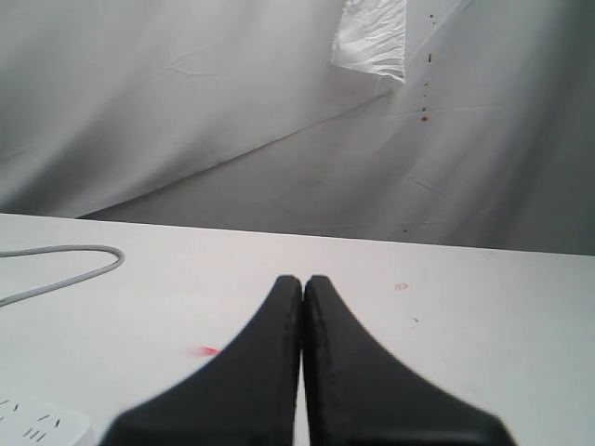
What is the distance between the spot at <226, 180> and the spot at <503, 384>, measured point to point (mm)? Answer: About 708 millimetres, straight-line.
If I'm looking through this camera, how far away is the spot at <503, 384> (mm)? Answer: It's 424 millimetres away.
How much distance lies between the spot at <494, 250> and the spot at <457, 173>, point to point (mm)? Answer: I get 294 millimetres.
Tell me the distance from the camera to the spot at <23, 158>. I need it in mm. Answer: The spot at <23, 158> sits about 1027 millimetres away.
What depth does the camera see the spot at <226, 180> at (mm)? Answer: Looks like 1004 millimetres.
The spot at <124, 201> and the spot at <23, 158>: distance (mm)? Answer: They're about 236 millimetres apart.
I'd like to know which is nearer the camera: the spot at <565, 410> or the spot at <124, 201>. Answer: The spot at <565, 410>, by the look of it.
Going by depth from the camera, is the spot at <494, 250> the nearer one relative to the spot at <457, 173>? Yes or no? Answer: yes
